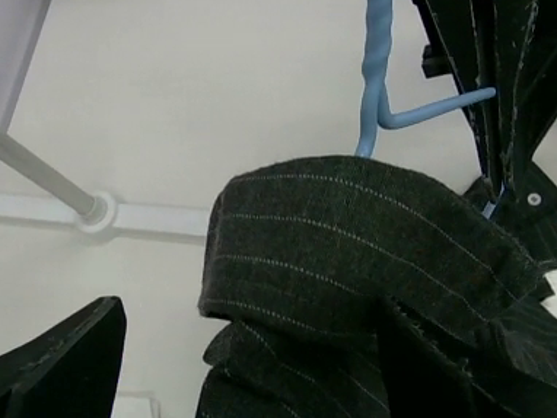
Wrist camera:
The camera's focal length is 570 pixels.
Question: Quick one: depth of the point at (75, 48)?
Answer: 32 inches

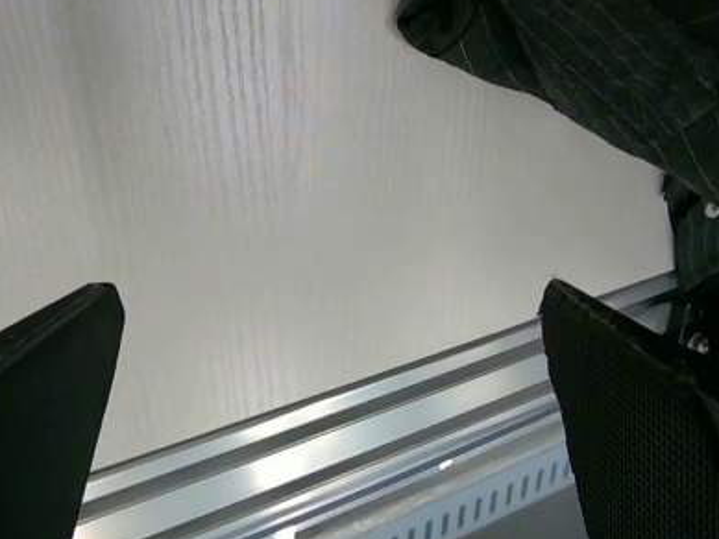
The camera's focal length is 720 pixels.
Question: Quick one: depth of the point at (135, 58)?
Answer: 8 inches

